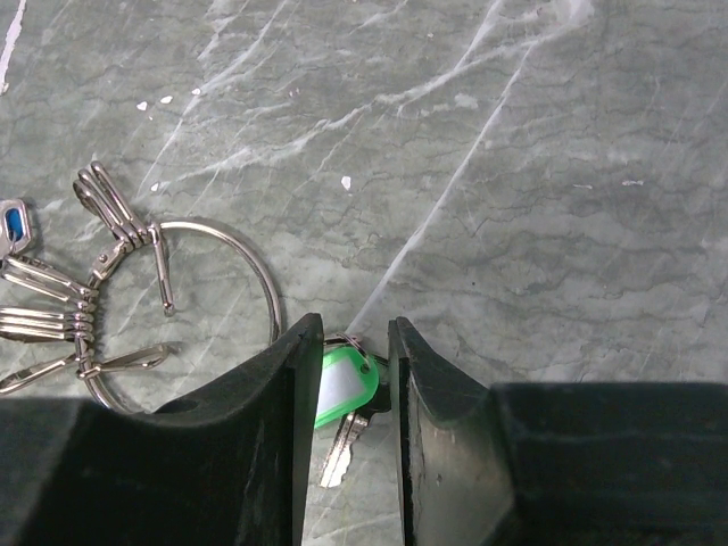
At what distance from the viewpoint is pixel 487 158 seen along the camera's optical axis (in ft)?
0.543

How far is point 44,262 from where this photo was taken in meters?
0.184

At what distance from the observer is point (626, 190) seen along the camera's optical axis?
0.159 m

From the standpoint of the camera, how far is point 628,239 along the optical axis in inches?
6.19

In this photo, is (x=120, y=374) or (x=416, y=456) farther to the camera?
(x=120, y=374)

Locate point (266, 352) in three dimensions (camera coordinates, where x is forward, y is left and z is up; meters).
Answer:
(0.108, 0.026, -0.020)

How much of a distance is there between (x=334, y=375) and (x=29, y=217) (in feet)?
0.485

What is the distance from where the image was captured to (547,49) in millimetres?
166

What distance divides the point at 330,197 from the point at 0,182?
145 mm

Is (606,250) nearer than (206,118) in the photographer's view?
Yes

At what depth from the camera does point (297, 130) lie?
0.175m

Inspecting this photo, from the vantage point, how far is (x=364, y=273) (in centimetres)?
16.8

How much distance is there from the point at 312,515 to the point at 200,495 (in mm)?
128

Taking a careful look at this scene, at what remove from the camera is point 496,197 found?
164mm

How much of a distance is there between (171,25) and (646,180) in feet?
0.647

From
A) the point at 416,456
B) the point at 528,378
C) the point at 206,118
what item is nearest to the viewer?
the point at 416,456

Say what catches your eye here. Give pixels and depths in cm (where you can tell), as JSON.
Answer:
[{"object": "keyring", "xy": [271, 284]}, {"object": "green-headed key", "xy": [341, 385], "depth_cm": 15.6}]

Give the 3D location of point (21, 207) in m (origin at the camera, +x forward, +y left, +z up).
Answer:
(0.185, 0.147, 0.026)
